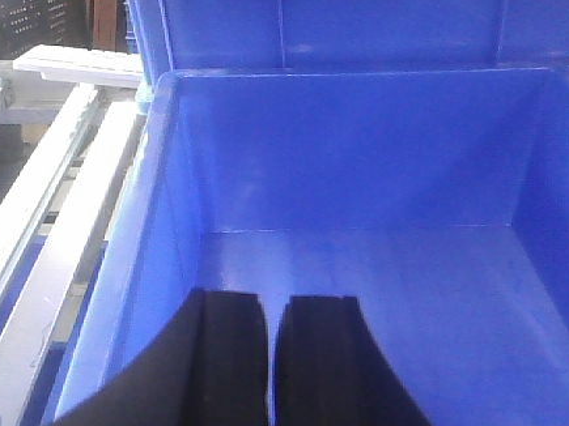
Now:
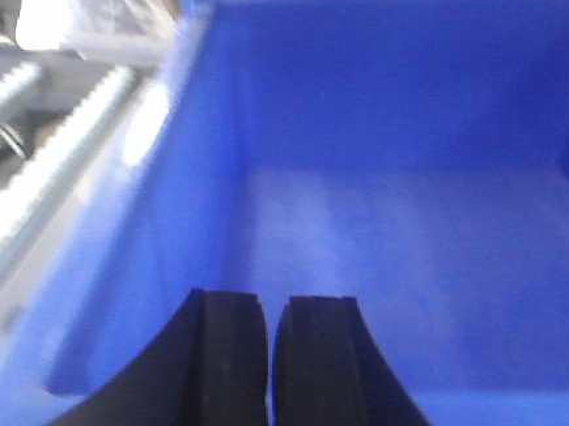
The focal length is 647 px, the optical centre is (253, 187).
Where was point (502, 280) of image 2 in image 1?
[450, 362]
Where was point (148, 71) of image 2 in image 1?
[113, 89]
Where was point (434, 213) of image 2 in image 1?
[390, 281]
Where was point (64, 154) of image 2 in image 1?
[30, 197]
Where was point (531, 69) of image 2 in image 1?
[484, 139]
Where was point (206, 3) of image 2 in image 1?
[167, 73]
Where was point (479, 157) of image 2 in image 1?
[434, 216]
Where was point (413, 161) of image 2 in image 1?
[372, 220]
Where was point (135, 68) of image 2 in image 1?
[100, 86]
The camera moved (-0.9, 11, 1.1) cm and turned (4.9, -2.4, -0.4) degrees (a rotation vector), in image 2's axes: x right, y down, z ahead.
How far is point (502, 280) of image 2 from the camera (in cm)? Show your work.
Same point in image 1: (450, 362)
Lens distortion: small
With the camera's turn undone = (450, 362) rotated by (-4.9, 2.4, 0.4) degrees = (485, 427)
Disparity in y = 427 - 280 = 147 px
Pixels from centre = 427 - 187 = 240 px
Depth = (focal length * move down - pixels from centre * move ahead) / disparity = (647 * 11 - 240 * 1.1) / 147 = (7117 - 264) / 147 = 6853 / 147 = 46.6 cm
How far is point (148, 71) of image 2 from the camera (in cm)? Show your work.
Same point in image 1: (113, 89)
Lens distortion: small
With the camera's turn undone = (113, 89) rotated by (-4.9, 2.4, 0.4) degrees = (143, 145)
Disparity in y = 145 - 71 = 74 px
Pixels from centre = 145 - 187 = -42 px
Depth = (focal length * move down - pixels from centre * move ahead) / disparity = (647 * 11 - (-42) * 1.1) / 74 = (7117 - (-46.2)) / 74 = 7163.2 / 74 = 96.8 cm
